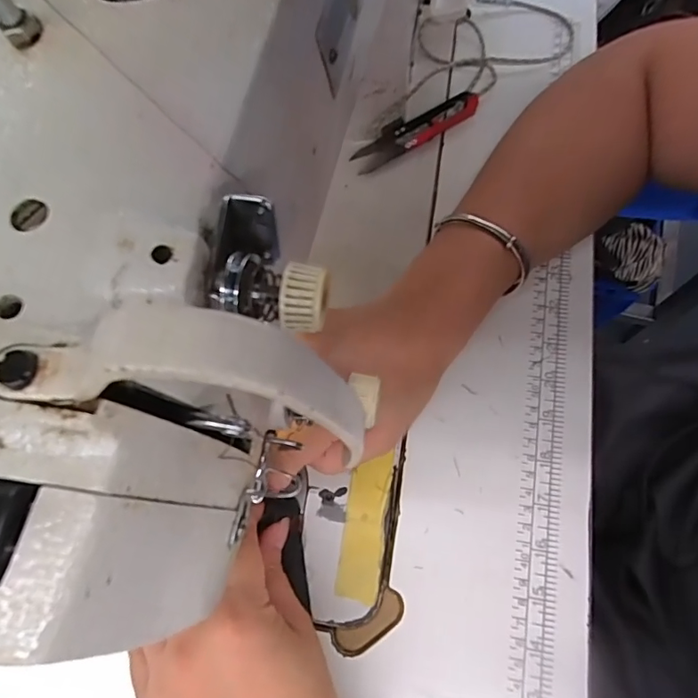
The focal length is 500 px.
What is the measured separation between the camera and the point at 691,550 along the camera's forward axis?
0.347 m

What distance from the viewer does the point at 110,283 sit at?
99 millimetres

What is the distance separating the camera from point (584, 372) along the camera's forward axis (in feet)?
1.029

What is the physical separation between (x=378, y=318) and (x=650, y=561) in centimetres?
28.5

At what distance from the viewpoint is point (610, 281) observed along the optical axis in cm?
76.4

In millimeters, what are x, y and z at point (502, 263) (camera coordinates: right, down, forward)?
(88, -49, 282)

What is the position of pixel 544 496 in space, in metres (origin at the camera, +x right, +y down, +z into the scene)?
(0.116, 0.087, 0.288)

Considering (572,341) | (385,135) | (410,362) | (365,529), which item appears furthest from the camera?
(385,135)

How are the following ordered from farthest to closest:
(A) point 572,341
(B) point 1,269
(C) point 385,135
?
(C) point 385,135, (A) point 572,341, (B) point 1,269

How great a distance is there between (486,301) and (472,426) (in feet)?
0.257

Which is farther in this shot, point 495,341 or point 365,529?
point 495,341

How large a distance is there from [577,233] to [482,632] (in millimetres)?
244

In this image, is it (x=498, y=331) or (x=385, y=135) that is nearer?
(x=498, y=331)

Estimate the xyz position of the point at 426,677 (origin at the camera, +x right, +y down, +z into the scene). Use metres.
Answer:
(0.042, 0.179, 0.264)

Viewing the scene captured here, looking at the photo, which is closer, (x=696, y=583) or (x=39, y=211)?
(x=39, y=211)

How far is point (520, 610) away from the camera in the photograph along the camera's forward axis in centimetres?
27.0

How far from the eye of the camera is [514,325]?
0.325 metres

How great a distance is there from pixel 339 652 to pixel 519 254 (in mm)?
245

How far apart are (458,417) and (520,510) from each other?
0.065m

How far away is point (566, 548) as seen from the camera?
0.912 feet

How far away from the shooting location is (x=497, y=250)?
0.280 meters

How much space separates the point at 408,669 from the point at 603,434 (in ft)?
0.934

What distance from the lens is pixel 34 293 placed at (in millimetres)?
98
